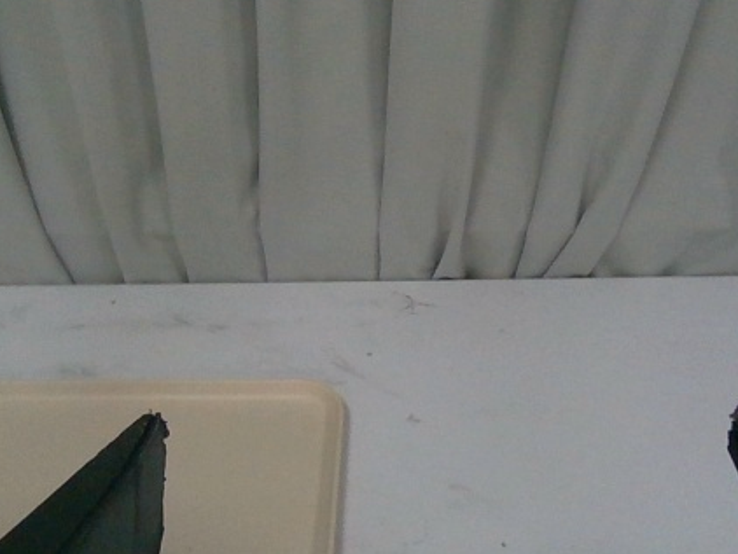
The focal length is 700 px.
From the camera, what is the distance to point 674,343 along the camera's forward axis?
0.56 metres

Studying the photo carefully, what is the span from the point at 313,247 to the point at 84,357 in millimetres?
208

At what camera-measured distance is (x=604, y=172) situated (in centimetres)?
55.5

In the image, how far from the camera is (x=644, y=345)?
0.55m

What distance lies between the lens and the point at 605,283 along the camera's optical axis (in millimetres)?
632

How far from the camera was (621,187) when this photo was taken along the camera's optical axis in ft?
1.83

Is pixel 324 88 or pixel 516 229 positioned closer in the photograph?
pixel 324 88

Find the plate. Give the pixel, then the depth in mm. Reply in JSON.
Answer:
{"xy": [240, 516], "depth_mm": 413}

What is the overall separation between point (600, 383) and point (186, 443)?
11.75 inches

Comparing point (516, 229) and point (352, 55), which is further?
point (516, 229)

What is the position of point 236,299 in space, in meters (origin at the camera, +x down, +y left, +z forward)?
(0.020, 0.118, 0.621)

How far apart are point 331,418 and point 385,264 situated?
186mm

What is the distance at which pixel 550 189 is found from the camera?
0.57m

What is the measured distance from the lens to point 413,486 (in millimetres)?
435

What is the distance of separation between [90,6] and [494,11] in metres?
0.28

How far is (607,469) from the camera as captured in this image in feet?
1.46

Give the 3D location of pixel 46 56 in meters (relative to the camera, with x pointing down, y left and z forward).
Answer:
(-0.162, 0.238, 0.505)
